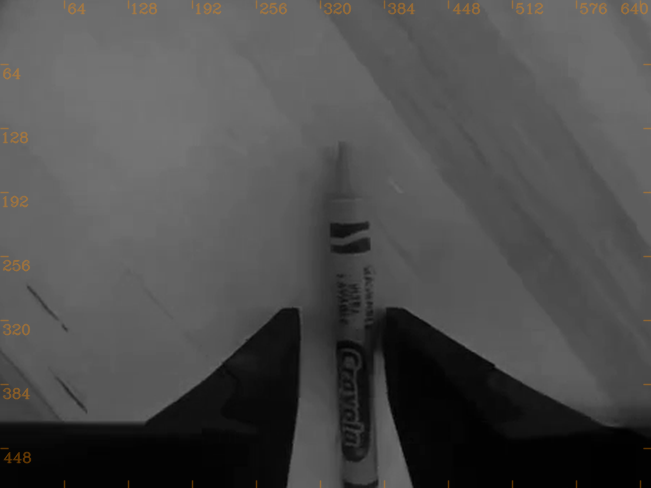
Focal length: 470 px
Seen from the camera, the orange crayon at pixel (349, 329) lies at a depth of 10.0 cm.
